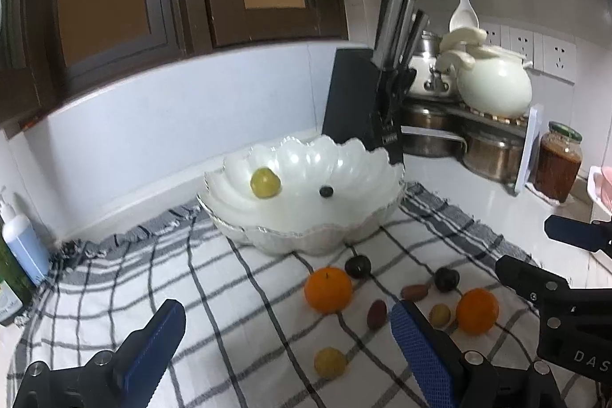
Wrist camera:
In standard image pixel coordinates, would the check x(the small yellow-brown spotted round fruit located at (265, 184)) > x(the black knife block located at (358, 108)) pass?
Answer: no
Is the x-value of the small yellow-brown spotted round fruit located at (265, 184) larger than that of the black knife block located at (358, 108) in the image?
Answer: no
